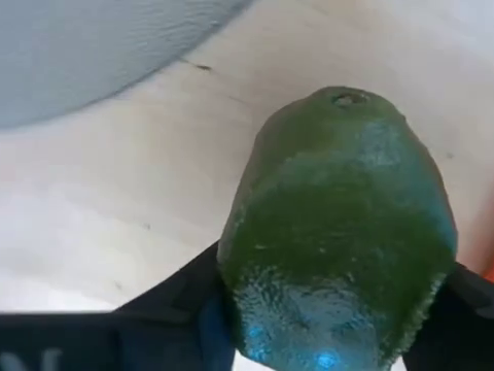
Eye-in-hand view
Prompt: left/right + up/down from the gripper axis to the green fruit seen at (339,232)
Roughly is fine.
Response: 1 millimeter to the right, then 25 millimeters up

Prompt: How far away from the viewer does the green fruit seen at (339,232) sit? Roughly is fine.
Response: 64 millimeters

